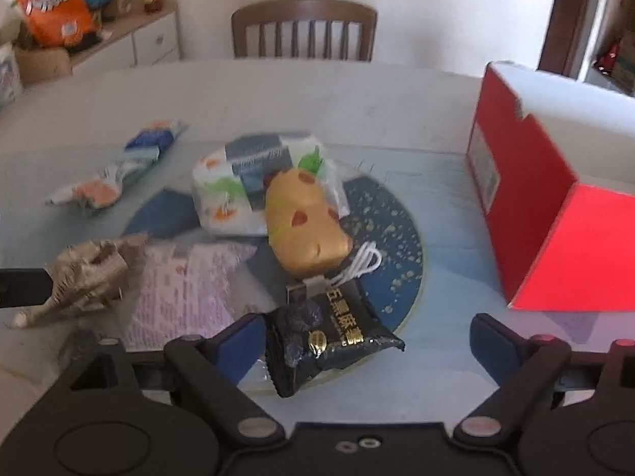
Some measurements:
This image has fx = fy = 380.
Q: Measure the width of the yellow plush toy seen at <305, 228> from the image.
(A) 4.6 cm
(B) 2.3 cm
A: A
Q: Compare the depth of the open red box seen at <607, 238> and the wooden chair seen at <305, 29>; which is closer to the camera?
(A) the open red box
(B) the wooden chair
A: A
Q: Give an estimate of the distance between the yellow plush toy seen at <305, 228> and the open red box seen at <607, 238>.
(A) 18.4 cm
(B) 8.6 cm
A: A
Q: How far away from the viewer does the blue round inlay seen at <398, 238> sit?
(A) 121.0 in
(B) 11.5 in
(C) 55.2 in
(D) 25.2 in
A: B
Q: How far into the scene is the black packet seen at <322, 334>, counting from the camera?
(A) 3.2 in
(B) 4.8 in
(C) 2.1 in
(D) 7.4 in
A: D
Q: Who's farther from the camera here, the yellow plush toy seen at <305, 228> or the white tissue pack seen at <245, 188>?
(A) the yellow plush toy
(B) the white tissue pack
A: B
